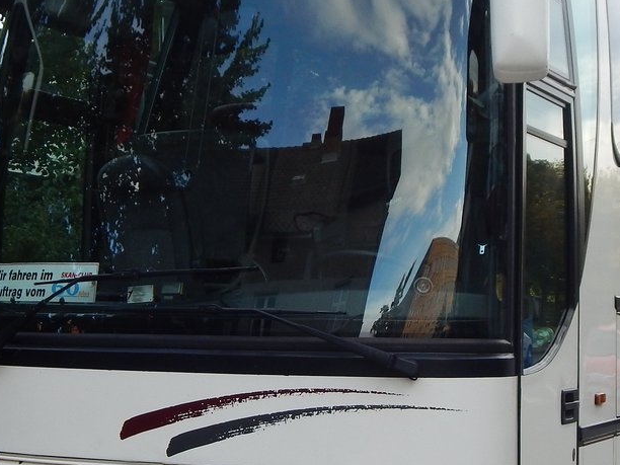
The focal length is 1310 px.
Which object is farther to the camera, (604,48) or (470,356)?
(604,48)

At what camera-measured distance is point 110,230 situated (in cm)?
549

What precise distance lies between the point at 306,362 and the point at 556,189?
151 cm

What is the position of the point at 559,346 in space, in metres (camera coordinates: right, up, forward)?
(1.08, -0.49, 5.64)

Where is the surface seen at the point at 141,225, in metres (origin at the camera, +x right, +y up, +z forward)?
(-0.69, 0.03, 5.40)

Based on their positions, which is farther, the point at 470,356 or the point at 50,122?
the point at 50,122

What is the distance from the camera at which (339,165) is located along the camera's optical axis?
5173mm

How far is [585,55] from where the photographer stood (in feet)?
21.3

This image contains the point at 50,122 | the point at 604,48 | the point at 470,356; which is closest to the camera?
the point at 470,356

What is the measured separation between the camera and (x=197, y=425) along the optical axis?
17.0ft

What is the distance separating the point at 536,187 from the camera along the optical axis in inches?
215

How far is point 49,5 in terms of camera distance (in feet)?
19.6

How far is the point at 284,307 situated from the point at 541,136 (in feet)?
4.58

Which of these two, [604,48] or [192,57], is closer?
[192,57]

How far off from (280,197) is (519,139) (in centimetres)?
98

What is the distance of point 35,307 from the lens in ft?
18.2

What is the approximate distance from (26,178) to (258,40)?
126 cm

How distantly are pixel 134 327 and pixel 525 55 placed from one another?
6.32ft

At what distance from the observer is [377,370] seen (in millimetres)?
4904

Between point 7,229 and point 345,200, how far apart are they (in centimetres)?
162

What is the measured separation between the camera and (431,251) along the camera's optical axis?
5.02 m

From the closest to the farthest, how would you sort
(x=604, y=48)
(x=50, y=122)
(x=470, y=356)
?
(x=470, y=356), (x=50, y=122), (x=604, y=48)

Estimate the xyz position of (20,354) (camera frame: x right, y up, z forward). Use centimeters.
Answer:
(-123, -52, 561)
